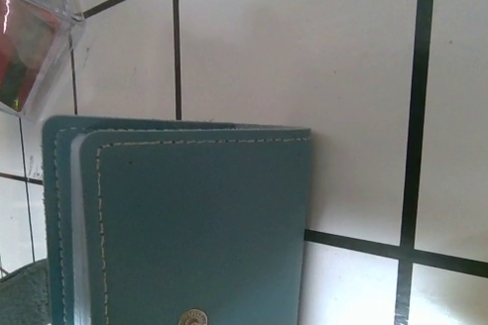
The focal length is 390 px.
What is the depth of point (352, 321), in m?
0.124
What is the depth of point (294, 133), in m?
0.118
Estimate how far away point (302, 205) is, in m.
0.124
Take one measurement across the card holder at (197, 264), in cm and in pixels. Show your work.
Real size ≈ 7.6 cm
Opposite edges: (50, 277), (299, 288)
Size in the image = √((299 - 50)² + (288 - 277)²) = 249 px
